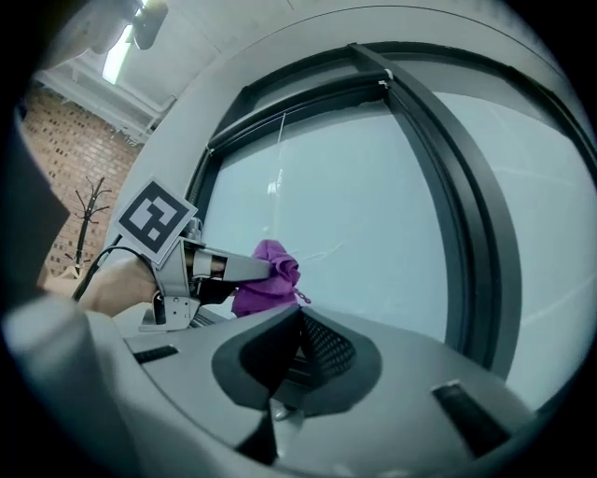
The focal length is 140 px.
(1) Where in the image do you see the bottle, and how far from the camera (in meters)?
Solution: The camera can't see the bottle from here.
(2) Locate the cloth and estimate the distance from the camera (meters).
Solution: (268, 283), 0.178 m
(3) Determine whether the spot at (181, 243) or the spot at (389, 312) is closer to the camera. Reply in plain English.
Solution: For the spot at (181, 243) versus the spot at (389, 312), closer to the camera is the spot at (181, 243).
(4) in the picture how much farther away the spot at (217, 225) is than the spot at (337, 210)
Reply in plain English.
Solution: How much farther the spot at (217, 225) is than the spot at (337, 210) from the camera: 0.181 m.
